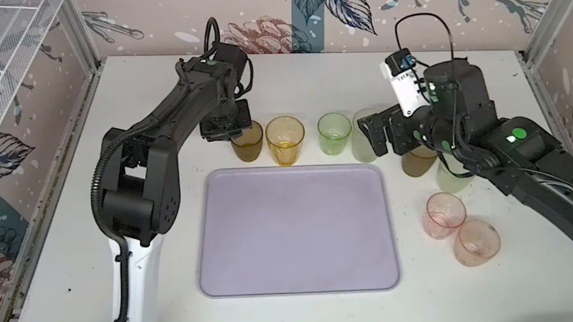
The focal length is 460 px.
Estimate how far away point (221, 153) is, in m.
1.051
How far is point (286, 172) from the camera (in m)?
1.001
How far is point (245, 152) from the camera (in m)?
1.014
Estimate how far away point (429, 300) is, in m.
0.840
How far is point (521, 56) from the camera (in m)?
1.260
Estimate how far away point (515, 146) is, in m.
0.519
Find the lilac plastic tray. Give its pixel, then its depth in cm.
(305, 230), 91.1 cm
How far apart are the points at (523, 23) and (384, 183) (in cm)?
59.3
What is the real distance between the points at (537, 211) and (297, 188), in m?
0.550
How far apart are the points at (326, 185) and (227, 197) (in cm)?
21.2
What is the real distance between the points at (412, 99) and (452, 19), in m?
0.612
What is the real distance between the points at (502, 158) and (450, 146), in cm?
8.5
